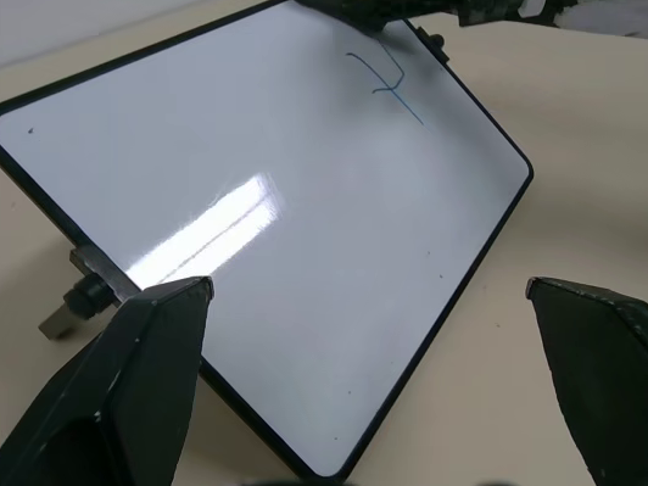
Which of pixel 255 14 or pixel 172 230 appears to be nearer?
pixel 172 230

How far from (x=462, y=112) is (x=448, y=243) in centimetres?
11.5

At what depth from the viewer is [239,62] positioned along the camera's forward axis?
245 mm

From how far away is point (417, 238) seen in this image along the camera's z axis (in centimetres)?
26.1

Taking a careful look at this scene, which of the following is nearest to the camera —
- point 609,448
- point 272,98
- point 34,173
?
point 609,448

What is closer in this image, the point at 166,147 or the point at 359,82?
the point at 166,147

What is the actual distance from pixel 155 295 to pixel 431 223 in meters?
0.210

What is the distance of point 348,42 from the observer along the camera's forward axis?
0.968 feet

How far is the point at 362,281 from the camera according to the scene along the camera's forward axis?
0.754 feet

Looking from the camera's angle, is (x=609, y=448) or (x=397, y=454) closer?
(x=609, y=448)

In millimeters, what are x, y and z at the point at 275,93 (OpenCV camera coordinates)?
(-25, -77, 249)

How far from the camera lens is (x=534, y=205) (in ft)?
1.121

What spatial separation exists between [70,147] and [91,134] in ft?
0.036

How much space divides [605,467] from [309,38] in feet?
0.857

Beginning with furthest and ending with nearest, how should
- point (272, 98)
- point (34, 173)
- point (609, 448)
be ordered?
point (272, 98)
point (34, 173)
point (609, 448)

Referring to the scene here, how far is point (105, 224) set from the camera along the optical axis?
0.176 meters

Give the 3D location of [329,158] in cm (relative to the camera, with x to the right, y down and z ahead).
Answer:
(0.3, -4.4, 25.0)

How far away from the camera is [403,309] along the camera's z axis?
0.771 ft

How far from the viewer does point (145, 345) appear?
0.069 meters

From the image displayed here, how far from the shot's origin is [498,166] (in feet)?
1.097

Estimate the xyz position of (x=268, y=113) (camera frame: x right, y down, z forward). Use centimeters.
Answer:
(-2.8, -6.5, 24.1)

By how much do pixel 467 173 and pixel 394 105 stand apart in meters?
0.065

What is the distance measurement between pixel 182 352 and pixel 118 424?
24 mm
